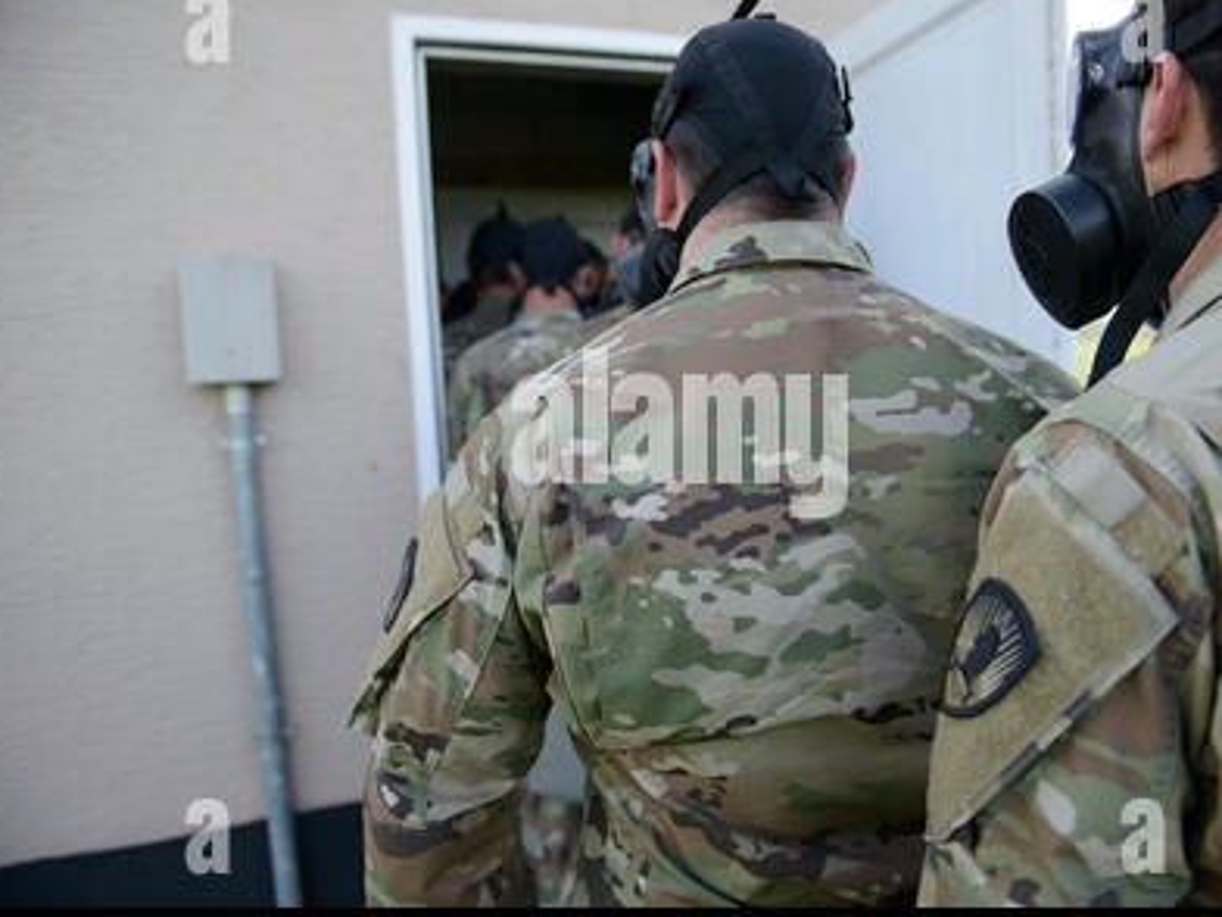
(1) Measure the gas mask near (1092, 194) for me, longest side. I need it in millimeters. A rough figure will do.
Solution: It comes to about 265 mm.
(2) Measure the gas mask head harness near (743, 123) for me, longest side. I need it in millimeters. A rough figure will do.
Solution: It comes to about 292 mm.
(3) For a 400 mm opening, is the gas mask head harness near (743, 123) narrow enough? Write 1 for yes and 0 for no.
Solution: 1
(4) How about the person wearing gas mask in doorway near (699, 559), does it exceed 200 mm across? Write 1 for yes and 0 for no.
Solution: 1
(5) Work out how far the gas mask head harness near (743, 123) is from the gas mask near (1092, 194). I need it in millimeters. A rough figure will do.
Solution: I get 313 mm.
